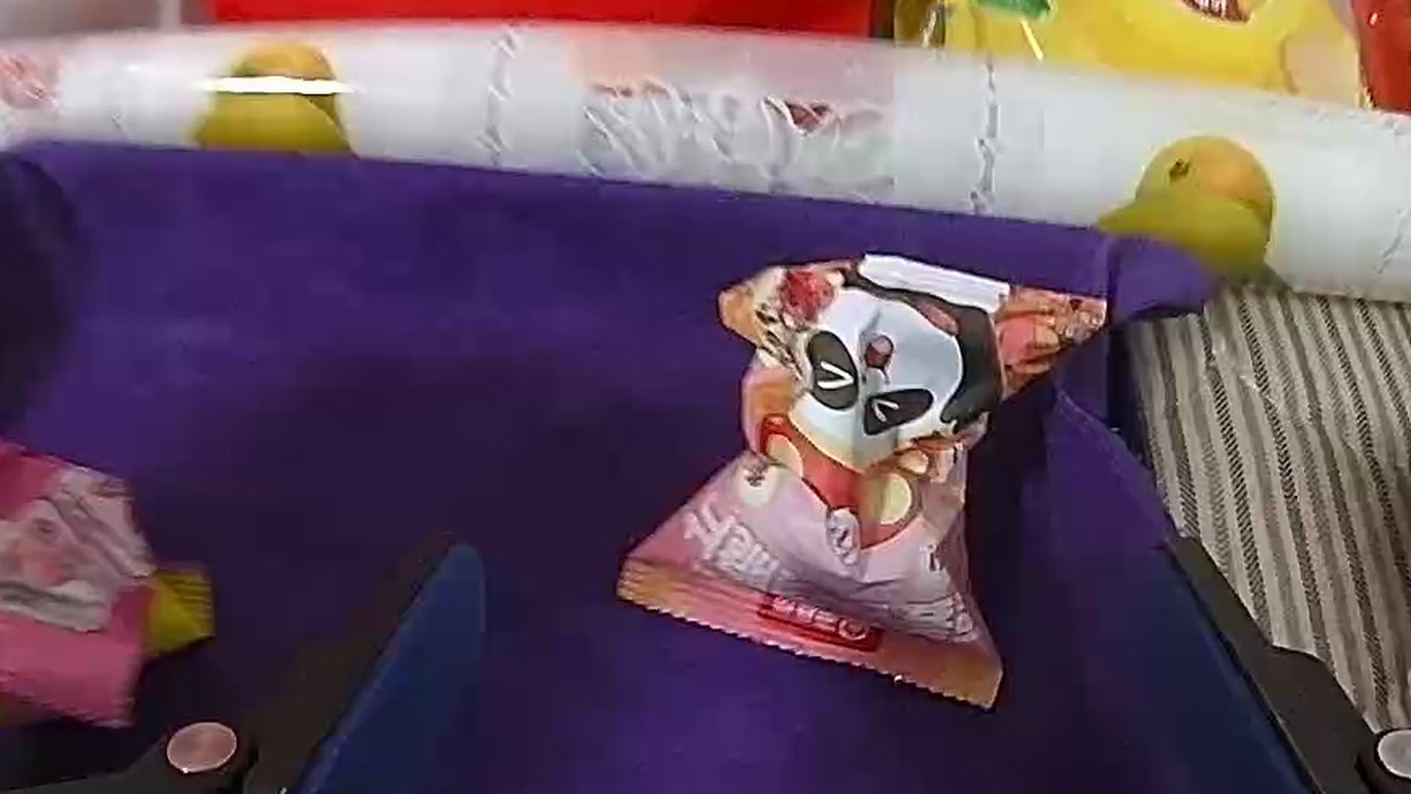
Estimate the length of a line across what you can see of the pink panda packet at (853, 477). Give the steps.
True size ≈ 8.4 cm
Opposite edges: (802, 653), (916, 261)
Size in the image = √((916 − 802)² + (653 − 261)²) = 408 px
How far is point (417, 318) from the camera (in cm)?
25.0
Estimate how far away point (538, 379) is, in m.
0.24
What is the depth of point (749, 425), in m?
0.20
